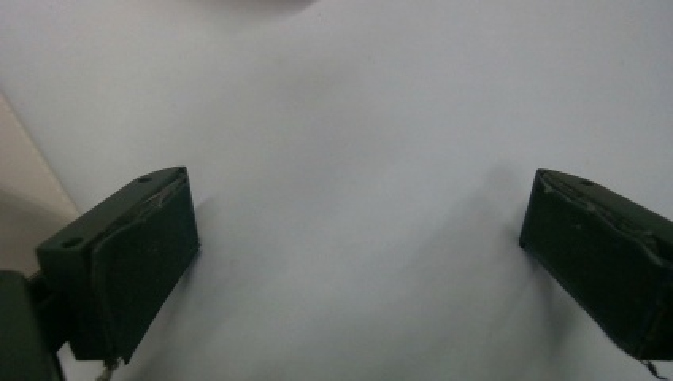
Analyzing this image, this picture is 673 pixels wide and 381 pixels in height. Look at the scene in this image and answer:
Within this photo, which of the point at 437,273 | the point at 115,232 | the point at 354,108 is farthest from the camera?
the point at 354,108

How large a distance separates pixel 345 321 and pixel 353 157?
48 millimetres

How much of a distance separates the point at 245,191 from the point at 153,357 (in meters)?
0.049

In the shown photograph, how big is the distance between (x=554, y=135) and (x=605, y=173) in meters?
0.019

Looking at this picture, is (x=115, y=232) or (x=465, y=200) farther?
(x=465, y=200)

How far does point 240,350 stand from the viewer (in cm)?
8.6

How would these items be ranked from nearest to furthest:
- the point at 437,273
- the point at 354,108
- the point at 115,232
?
the point at 115,232
the point at 437,273
the point at 354,108

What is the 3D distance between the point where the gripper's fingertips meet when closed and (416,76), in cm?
4.8

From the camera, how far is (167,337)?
0.087 meters

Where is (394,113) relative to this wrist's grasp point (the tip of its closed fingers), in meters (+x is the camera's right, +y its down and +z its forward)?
(0.010, -0.028, 0.004)

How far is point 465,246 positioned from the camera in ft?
0.322

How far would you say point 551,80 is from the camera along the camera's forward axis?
124 mm

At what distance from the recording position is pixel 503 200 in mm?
104

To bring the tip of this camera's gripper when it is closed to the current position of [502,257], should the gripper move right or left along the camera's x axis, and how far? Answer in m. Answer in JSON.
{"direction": "right", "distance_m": 0.037}

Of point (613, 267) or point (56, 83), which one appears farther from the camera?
point (56, 83)

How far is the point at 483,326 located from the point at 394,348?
0.080 ft

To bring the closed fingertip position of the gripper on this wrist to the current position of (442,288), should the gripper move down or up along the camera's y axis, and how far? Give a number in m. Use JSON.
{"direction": "down", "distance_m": 0.025}

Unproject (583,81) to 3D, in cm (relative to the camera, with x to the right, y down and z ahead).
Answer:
(8.9, -4.0, 12.4)

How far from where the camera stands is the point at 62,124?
4.39 inches

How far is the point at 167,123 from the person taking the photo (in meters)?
0.112

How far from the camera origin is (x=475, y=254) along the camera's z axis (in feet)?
0.319

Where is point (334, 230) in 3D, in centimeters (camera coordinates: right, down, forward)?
(-0.1, 1.2, 9.9)

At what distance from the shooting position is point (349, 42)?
0.128 m

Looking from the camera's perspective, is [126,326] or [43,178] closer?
[126,326]

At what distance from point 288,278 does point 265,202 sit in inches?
0.92

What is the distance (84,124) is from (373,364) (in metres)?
0.115

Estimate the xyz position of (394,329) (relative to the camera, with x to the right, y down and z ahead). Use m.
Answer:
(0.015, 0.036, 0.089)
